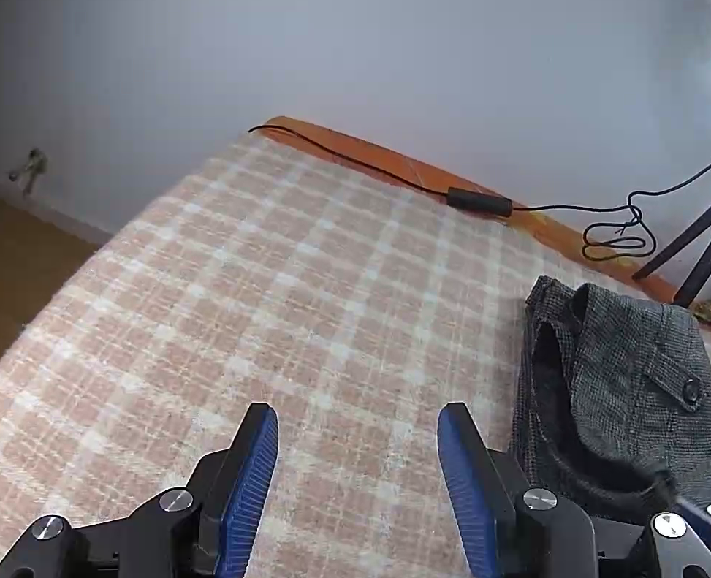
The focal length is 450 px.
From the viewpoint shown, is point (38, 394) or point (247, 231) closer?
point (38, 394)

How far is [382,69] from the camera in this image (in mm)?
419

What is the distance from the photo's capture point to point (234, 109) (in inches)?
19.27

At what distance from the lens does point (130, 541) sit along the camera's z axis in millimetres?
61

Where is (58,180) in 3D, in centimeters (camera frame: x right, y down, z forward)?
(-52.5, -19.4, 65.0)

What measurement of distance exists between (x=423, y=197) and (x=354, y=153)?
0.092m

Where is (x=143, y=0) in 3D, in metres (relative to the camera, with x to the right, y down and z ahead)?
(-0.261, -0.356, 0.424)

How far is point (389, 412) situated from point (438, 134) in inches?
12.36

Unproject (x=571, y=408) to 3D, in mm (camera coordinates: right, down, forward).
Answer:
(142, 78, 264)

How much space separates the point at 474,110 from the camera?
417 millimetres

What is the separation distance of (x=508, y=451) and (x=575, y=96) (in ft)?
1.103

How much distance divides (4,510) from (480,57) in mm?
496

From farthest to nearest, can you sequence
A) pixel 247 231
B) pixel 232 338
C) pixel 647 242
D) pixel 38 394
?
1. pixel 647 242
2. pixel 247 231
3. pixel 232 338
4. pixel 38 394

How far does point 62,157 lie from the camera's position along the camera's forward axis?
0.617 meters

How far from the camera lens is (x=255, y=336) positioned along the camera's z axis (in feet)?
0.845

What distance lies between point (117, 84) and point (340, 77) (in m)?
0.325

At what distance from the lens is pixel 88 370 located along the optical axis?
21.0cm

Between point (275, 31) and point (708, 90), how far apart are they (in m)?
0.454

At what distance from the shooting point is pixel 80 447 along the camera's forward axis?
0.179 m

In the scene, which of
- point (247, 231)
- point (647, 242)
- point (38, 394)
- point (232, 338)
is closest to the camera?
point (38, 394)

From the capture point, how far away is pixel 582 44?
1.114 feet

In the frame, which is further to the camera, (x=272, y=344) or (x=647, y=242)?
(x=647, y=242)

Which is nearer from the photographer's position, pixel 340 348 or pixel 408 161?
pixel 340 348
